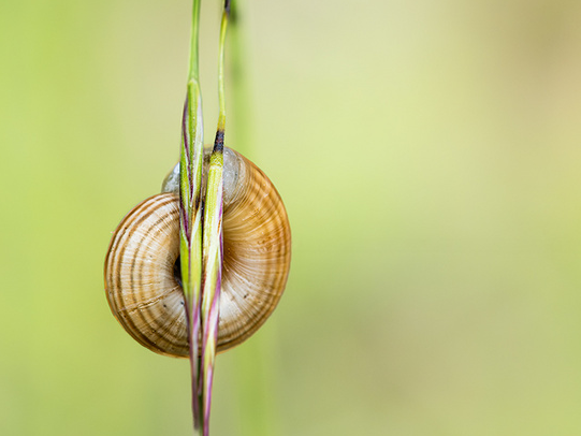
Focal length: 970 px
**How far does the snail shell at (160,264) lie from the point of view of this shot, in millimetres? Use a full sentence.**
The estimated depth of the snail shell at (160,264) from the camera is 62 millimetres.

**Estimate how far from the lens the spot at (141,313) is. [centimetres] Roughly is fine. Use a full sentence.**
The range from the camera to the spot at (141,313) is 6 centimetres.

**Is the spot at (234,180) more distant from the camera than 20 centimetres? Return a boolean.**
False

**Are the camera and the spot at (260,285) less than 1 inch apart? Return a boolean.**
False

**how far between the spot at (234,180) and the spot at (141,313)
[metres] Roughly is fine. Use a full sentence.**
Measured point to point, the spot at (234,180) and the spot at (141,313) are 0.01 metres apart.

